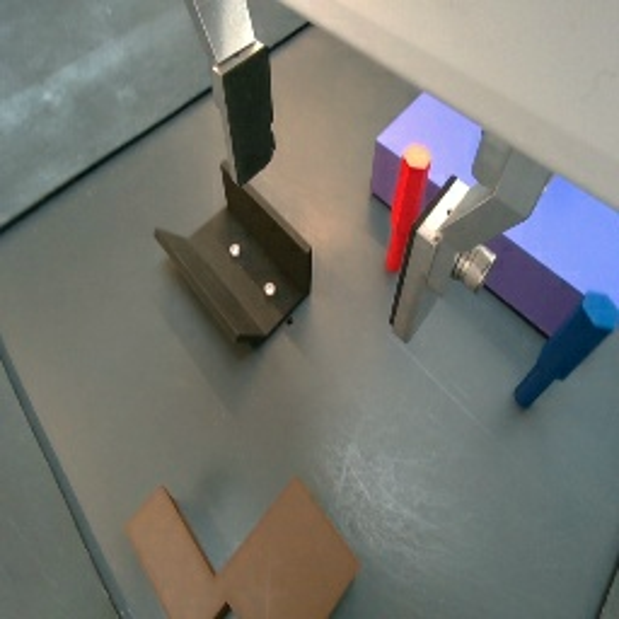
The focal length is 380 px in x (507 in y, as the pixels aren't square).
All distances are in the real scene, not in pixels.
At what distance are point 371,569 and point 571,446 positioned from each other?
0.18m

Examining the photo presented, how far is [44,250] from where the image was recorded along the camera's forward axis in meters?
0.38

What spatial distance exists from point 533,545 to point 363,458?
0.13m

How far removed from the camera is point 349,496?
28.2cm

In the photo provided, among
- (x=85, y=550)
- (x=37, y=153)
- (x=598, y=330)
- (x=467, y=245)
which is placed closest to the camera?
(x=467, y=245)

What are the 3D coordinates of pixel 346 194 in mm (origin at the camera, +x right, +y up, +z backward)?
(49, 95, -416)

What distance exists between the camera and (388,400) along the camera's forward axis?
1.033 feet

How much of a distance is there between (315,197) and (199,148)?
0.15 metres

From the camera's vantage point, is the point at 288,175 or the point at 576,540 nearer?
the point at 576,540

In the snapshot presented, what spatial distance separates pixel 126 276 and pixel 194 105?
0.693ft

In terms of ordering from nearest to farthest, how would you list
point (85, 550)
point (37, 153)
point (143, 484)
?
point (85, 550) → point (143, 484) → point (37, 153)

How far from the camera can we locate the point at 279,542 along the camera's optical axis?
0.791 feet

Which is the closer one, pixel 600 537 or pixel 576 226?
pixel 600 537

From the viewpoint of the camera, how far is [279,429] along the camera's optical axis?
304 millimetres

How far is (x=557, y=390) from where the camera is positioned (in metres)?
0.32

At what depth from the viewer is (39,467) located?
27.9 cm

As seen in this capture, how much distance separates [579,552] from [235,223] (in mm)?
351

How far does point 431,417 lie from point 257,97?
237mm

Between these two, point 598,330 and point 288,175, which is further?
point 288,175

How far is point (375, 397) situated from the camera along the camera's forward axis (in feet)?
1.04

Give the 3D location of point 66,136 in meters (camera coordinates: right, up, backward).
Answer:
(-0.261, 0.143, -0.413)

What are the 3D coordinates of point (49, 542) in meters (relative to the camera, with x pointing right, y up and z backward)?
(-0.169, -0.117, -0.249)

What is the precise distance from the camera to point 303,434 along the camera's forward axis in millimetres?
303
